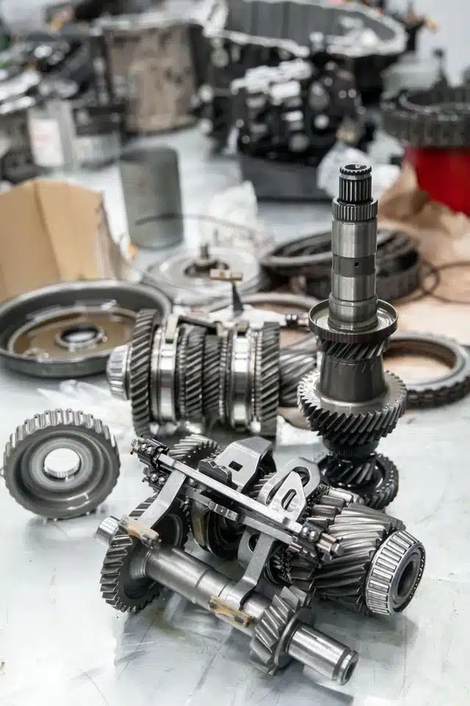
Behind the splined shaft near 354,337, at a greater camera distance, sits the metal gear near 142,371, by 0.2 meters.
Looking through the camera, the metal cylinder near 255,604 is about 1.1 meters away.
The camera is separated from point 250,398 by 1.3 meters.
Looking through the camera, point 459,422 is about 1.4 meters away.
